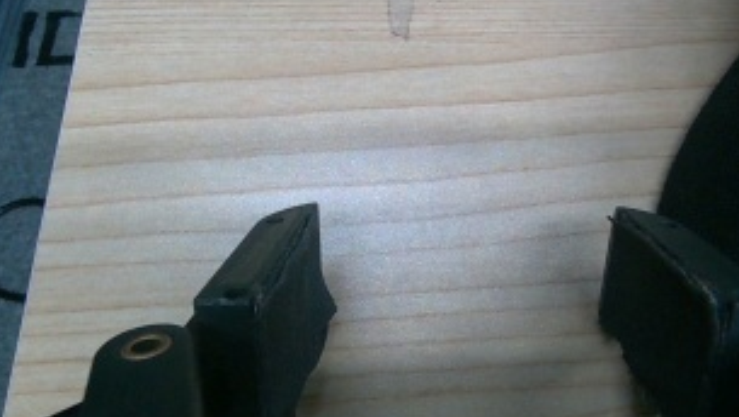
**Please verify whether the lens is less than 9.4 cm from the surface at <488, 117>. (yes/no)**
No.

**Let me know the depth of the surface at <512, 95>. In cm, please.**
It's 12.3 cm away.

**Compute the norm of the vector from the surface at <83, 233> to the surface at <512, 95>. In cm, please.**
About 10.0 cm apart.

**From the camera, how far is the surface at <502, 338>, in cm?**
Estimated at 10.2 cm.

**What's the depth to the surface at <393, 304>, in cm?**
About 10.6 cm.

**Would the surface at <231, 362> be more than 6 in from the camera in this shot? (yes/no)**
No.

